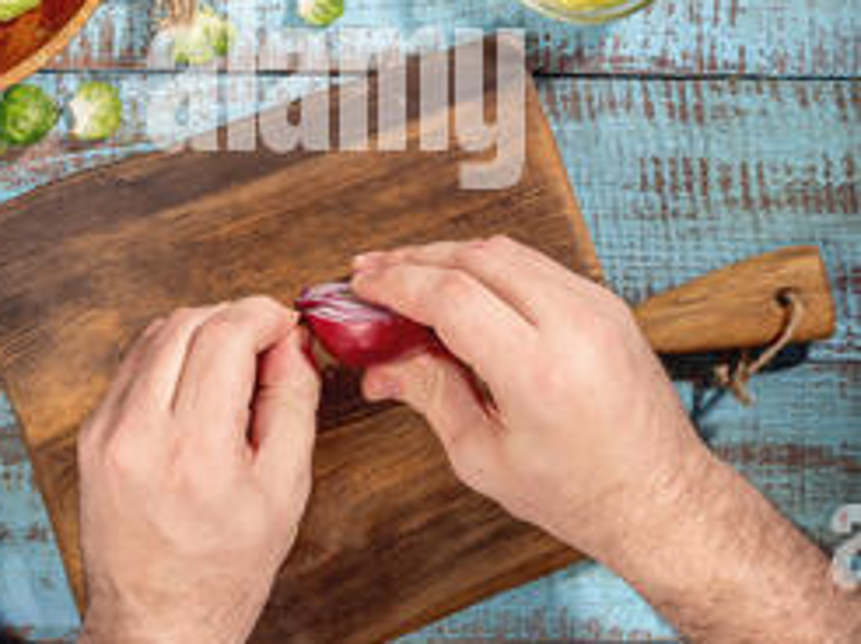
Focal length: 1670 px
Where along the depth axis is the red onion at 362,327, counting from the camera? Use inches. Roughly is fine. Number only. 27
